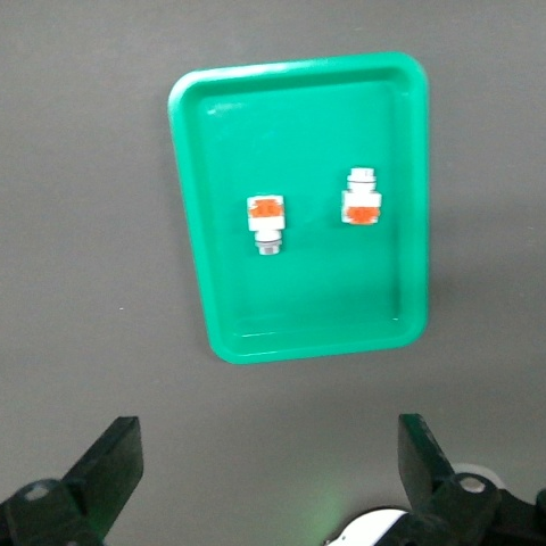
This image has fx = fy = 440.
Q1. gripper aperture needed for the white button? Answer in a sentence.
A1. From the image, the width of the white button is estimated at 1.6 in.

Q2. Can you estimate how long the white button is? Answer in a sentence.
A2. Along its longest axis, the white button measures 2.6 in.

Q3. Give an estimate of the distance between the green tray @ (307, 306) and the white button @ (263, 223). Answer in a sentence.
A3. The straight-line distance between the green tray and the white button is 5.0 in.

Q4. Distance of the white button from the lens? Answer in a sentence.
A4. The camera is separated from the white button by 19.1 in.

